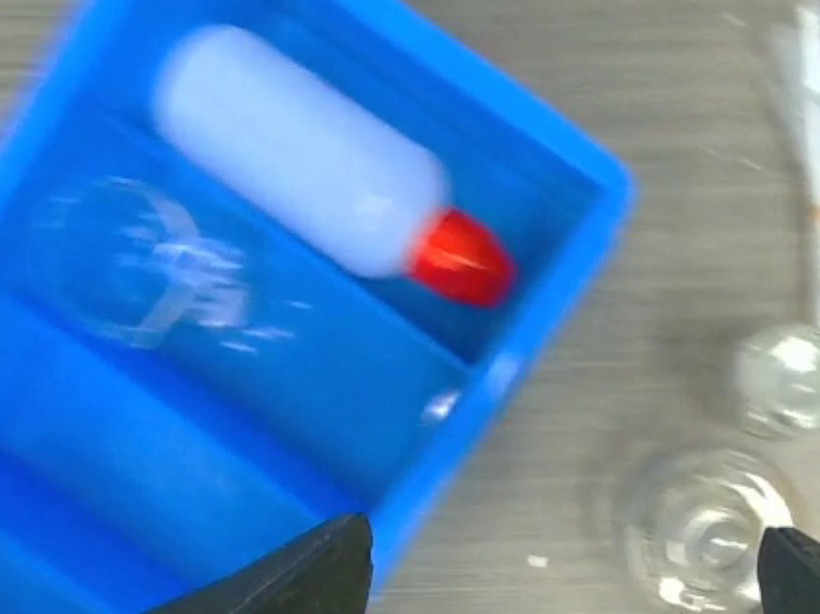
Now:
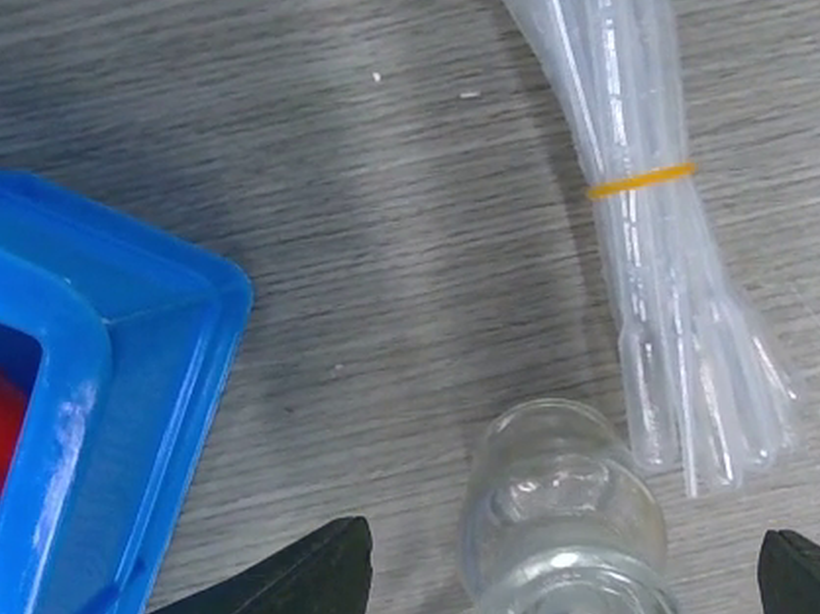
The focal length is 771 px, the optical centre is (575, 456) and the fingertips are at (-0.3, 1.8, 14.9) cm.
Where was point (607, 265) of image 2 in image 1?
[812, 255]
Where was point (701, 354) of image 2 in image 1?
out of view
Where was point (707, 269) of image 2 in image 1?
out of view
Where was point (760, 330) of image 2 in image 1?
out of view
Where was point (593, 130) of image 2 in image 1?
[817, 177]
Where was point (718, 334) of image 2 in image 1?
out of view
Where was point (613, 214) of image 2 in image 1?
out of view
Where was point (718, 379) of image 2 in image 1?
out of view
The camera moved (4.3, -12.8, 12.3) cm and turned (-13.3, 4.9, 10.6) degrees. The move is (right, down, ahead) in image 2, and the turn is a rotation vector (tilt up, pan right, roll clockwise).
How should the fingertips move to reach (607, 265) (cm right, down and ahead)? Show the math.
In image 1: (812, 255)
Lens distortion: small
Without the rotation = (812, 255) rotated by (13.3, -4.9, -10.6) degrees = (700, 16)
Disparity in y = 16 - 265 = -249 px
Pixels from centre = 16 - 456 = -440 px
Depth = (focal length · move down - pixels from centre · move ahead) / disparity = (771 · (-12.8) - (-440) · 12.3) / (-249) = (-9868.8 - (-5412)) / (-249) = -4456.8 / (-249) = 17.9 cm
Right of the camera = (x - centre x) · depth / focal length = (607 - 575) · 17.9 / 771 = 0.7 cm
Down from the camera = (y - centre y) · depth / focal length = (265 - 456) · 17.9 / 771 = -4.4 cm
Offset = (right, down, depth) - fingertips = (0.7, -4.4, 17.9) - (-0.3, 1.8, 14.9) = (1.0, -6.2, 3.0) cm
Is that point where the fingertips would close? no
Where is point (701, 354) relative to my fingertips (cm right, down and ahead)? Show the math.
In image 1: out of view, so can't triangulate
Depth by eye ≈ 17.8 cm
Right of the camera = (x - centre x) · depth / focal length = (701 - 575) · 17.8 / 771 = 2.9 cm
Down from the camera = (y - centre y) · depth / focal length = (354 - 456) · 17.8 / 771 = -2.4 cm
Offset = (right, down, depth) - fingertips = (2.9, -2.4, 17.8) - (-0.3, 1.8, 14.9) = (3.2, -4.2, 2.9) cm
Is that point where the fingertips would close? no
